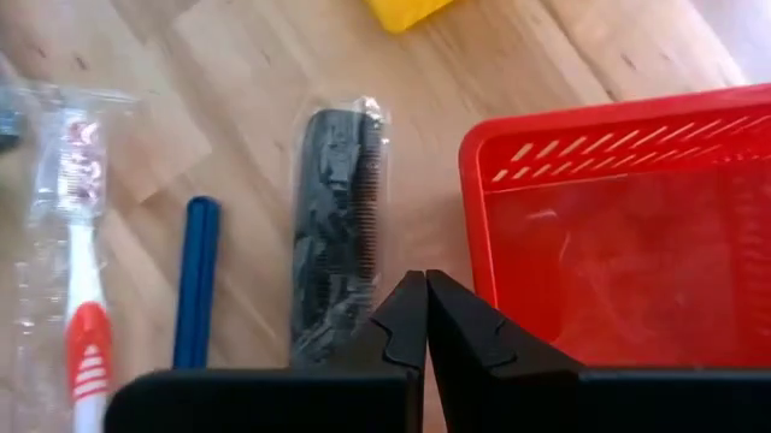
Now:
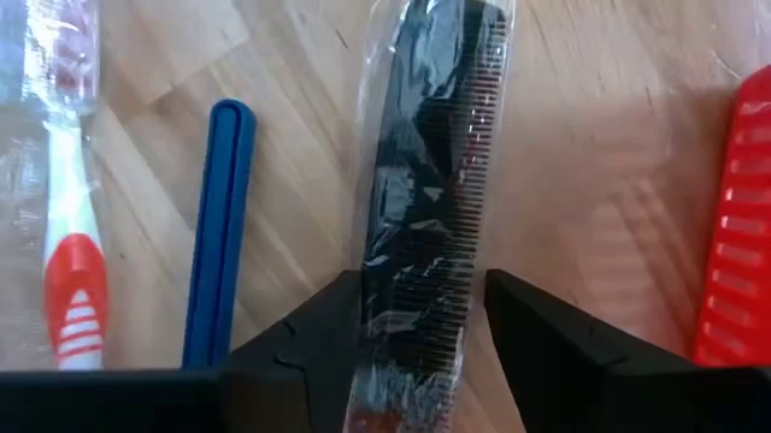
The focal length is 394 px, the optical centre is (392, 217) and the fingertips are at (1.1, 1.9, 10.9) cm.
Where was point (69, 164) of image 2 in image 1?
[85, 252]
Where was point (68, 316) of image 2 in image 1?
[82, 366]
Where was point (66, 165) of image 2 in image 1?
[83, 253]
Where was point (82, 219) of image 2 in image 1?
[93, 290]
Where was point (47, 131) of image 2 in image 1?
[70, 231]
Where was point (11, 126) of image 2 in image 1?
[47, 231]
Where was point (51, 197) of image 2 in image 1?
[71, 277]
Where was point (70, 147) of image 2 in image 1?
[86, 240]
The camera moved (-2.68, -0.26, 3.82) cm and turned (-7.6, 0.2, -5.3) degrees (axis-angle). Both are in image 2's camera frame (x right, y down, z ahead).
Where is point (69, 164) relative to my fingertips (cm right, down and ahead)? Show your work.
Match in image 1: (85, 252)
Lens distortion: small, but the parallax is too slight for a reliable depth
Estimated depth ≈ 9.9 cm
Right of the camera = (x - centre x) × depth / focal length = (69 - 392) × 9.9 / 394 = -8.1 cm
Down from the camera = (y - centre y) × depth / focal length = (164 - 217) × 9.9 / 394 = -1.3 cm
From the fingertips = (right, down, depth) - fingertips = (-8.1, -1.3, 9.9) - (1.1, 1.9, 10.9) = (-9.2, -3.2, -1.0) cm
Between the fingers? no
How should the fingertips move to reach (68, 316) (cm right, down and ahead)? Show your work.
Match in image 1: (82, 366)
Lens distortion: small
Without the rotation = (82, 366) rotated by (7.6, -0.2, 5.3) degrees = (81, 281)
Parallax in y = 281 - 316 = -35 px
Pixels from centre = 281 - 217 = 64 px
Depth = (focal length × move down - pixels from centre × move ahead) / parallax = (394 × (-0.26) - 64 × 3.82) / (-35) = (-102.44 - 244.48) / (-35) = -346.92 / (-35) = 9.9 cm
Right of the camera ≈ -8.3 cm
Down from the camera ≈ 2.5 cm
From the fingertips = (right, down, depth) - fingertips = (-8.3, 2.5, 9.9) - (1.1, 1.9, 10.9) = (-9.4, 0.6, -1.0) cm
Between the fingers? no
